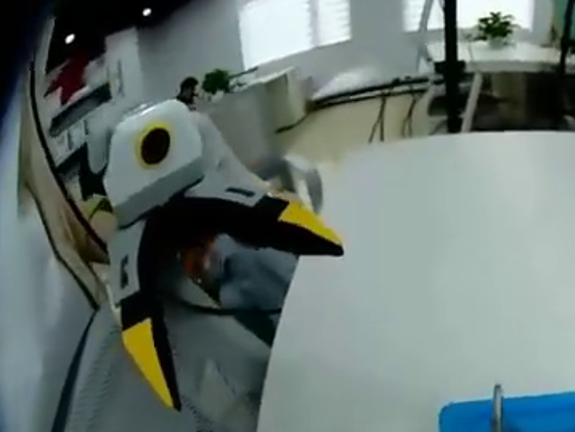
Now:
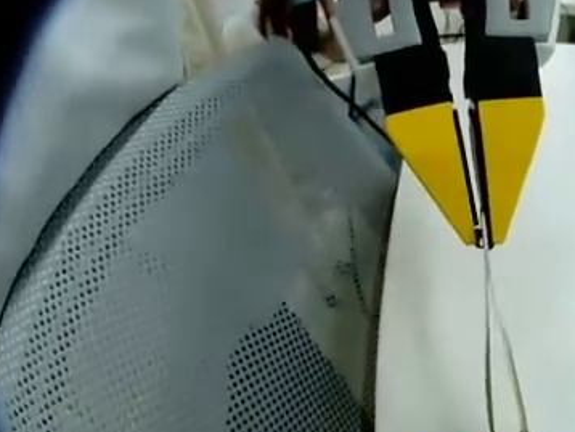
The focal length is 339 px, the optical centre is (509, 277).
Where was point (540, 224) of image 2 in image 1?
[361, 418]
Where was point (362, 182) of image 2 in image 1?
[239, 366]
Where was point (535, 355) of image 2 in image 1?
out of view
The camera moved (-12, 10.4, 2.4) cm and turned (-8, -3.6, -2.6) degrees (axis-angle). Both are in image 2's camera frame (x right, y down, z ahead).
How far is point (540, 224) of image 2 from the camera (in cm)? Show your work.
Same point in image 1: (361, 418)
Lens distortion: too large to triangulate
Depth by eye ≈ 21.7 cm
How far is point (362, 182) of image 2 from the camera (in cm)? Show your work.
Same point in image 1: (239, 366)
Lens distortion: too large to triangulate
Depth by eye ≈ 21.9 cm
